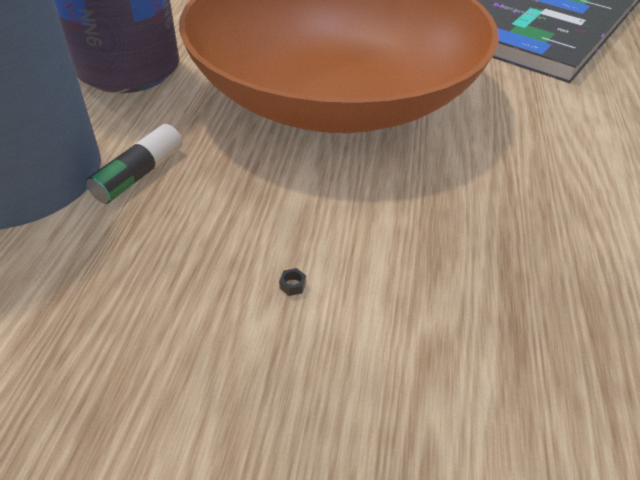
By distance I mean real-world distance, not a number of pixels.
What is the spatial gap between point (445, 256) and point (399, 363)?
5.9cm

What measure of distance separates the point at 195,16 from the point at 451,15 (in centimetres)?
14.9

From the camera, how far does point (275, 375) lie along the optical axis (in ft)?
0.656

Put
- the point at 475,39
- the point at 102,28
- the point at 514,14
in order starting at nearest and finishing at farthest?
the point at 102,28 < the point at 475,39 < the point at 514,14

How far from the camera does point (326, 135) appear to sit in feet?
0.993

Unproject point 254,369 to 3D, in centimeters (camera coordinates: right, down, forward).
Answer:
(-2.3, 4.6, 20.1)

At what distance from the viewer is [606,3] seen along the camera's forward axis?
0.406 meters

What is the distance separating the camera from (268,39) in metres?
0.355

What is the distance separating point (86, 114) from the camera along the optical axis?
26.3 centimetres

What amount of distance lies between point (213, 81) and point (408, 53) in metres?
0.137

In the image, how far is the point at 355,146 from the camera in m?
0.296

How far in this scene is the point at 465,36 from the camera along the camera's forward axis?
32.6cm

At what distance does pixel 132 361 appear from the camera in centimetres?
20.2

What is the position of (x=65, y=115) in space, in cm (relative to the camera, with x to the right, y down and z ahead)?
(-10.7, -5.2, 24.1)

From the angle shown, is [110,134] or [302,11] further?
[302,11]

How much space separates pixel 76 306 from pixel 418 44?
0.248 metres

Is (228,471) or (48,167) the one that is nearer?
(228,471)

